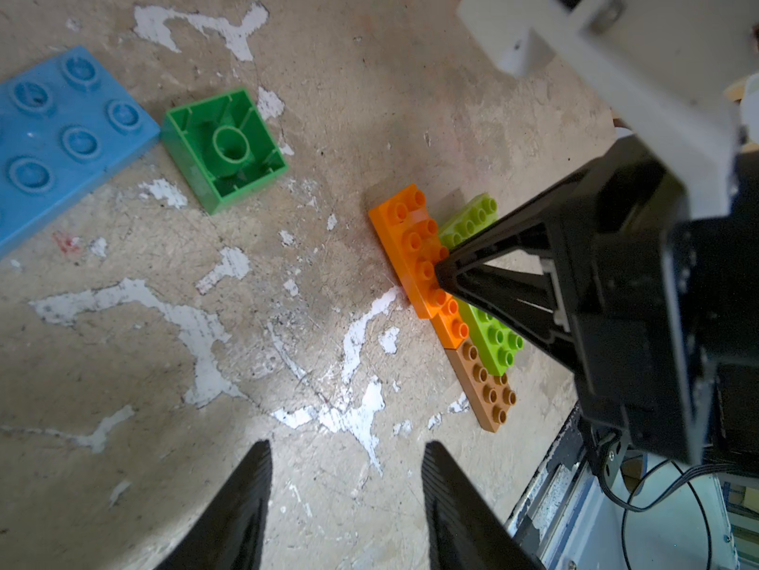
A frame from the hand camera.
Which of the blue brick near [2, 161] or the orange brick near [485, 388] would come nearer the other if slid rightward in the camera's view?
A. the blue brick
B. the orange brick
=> A. the blue brick
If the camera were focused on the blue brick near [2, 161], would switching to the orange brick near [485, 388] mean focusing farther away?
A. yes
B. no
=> A. yes
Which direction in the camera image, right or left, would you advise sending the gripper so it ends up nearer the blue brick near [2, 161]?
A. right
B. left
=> B. left
